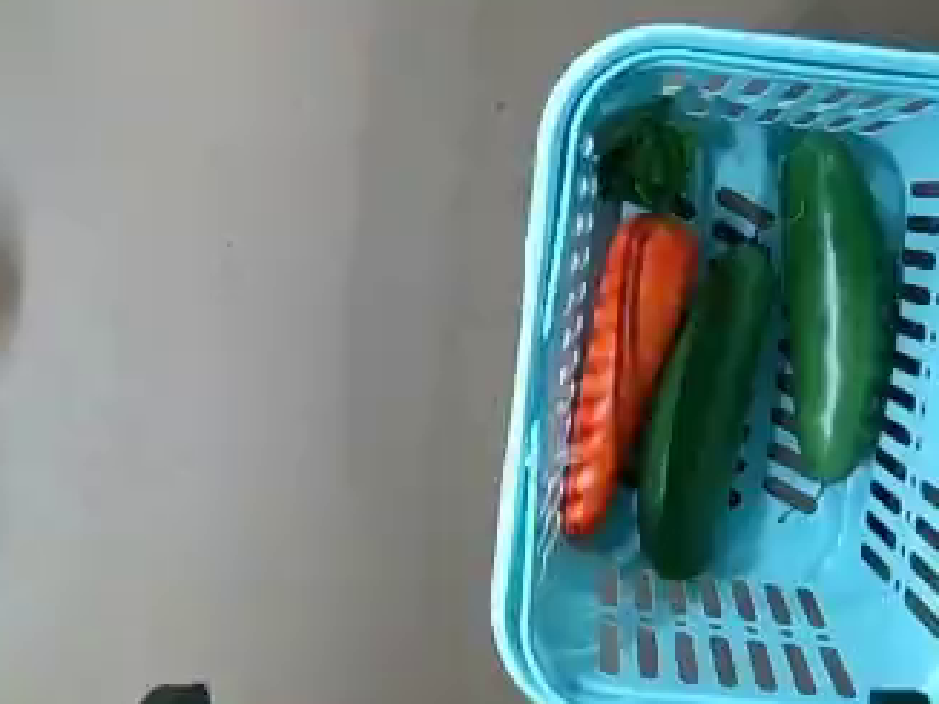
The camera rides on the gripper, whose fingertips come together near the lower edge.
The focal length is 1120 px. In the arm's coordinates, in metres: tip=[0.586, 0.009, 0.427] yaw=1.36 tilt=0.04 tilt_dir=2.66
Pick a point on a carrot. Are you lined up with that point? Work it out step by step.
Carrot: pixel (647, 277)
Spot straight below the gripper: (587, 357)
Offset right in the picture ≈ 0.029 m
Offset up in the picture ≈ 0.040 m
Picture right, in the arm's axes = (cos(yaw), sin(yaw)) = (cos(1.36), sin(1.36)) = (0.209, 0.978)
Picture up, in the arm's axes = (-sin(yaw), cos(yaw)) = (-0.978, 0.209)
Move = offset right × picture right + offset up × picture up = 0.029 × (0.209, 0.978) + 0.040 × (-0.978, 0.209) = (-0.033, 0.037) m
New position = tip + move = (0.586, 0.009) + (-0.033, 0.037) = (0.553, 0.046) m
Length of the move = √((-0.033)² + 0.037²) = 0.050 m
Lined up (within 0.02 m)? 0.050 ≥ 0.02, so no
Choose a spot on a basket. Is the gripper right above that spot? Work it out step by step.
Basket: pixel (851, 590)
Spot straight below the gripper: (587, 357)
Offset right in the picture ≈ 0.130 m
Offset up in the picture ≈ -0.116 m
Picture right, in the arm's axes = (cos(yaw), sin(yaw)) = (cos(1.36), sin(1.36)) = (0.209, 0.978)
Picture up, in the arm's axes = (-sin(yaw), cos(yaw)) = (-0.978, 0.209)
Move = offset right × picture right + offset up × picture up = 0.130 × (0.209, 0.978) + (-0.116) × (-0.978, 0.209) = (0.141, 0.103) m
New position = tip + move = (0.586, 0.009) + (0.141, 0.103) = (0.727, 0.112) m
Length of the move = √(0.141² + 0.103²) = 0.175 m
Lined up (within 0.02 m)? 0.175 ≥ 0.02, so no
